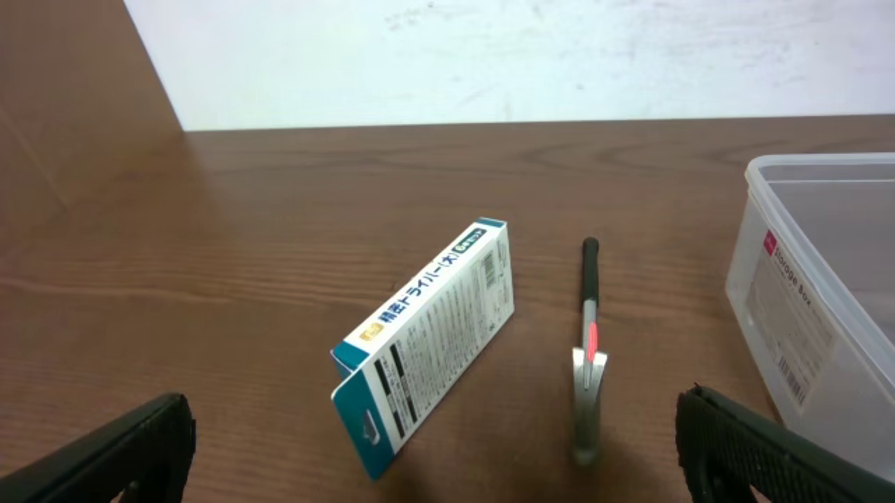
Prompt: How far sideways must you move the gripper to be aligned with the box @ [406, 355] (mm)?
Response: left: 22

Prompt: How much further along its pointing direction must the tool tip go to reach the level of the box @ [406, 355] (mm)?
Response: 115

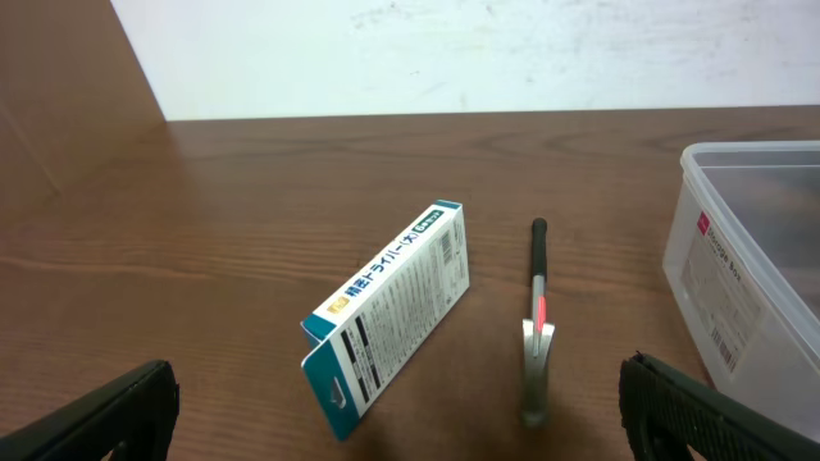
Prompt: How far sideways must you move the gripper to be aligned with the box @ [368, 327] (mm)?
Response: left: 24

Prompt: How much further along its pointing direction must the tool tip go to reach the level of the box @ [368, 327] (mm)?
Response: 112

